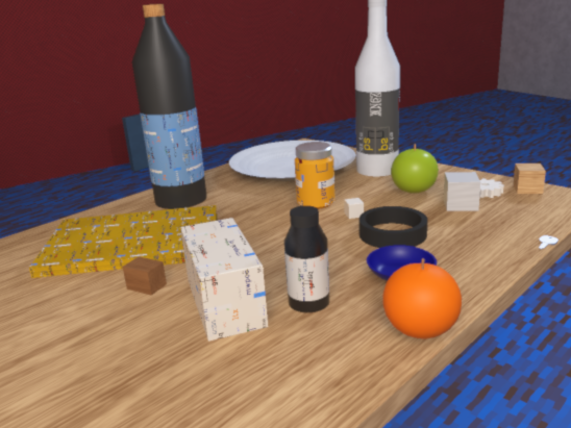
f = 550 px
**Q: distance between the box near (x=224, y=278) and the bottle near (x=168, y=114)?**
Straight-line distance, the box near (x=224, y=278) to the bottle near (x=168, y=114): 39.3 centimetres.

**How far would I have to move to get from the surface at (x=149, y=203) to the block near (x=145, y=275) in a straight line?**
A straight line from the surface at (x=149, y=203) to the block near (x=145, y=275) would be 31.3 centimetres long.

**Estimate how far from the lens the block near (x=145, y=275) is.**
The distance from the camera to the block near (x=145, y=275) comes out to 64.3 centimetres.

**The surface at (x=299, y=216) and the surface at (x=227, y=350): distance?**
In the real scene, the surface at (x=299, y=216) and the surface at (x=227, y=350) are separated by 15.1 centimetres, point to point.

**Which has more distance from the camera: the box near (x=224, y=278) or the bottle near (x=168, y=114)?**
As for the bottle near (x=168, y=114) and the box near (x=224, y=278), the farther away is the bottle.

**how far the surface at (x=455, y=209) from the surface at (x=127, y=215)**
Measured in 3D, the distance from the surface at (x=455, y=209) to the surface at (x=127, y=215) is 49.7 centimetres.

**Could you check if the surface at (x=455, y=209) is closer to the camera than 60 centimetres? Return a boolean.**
False

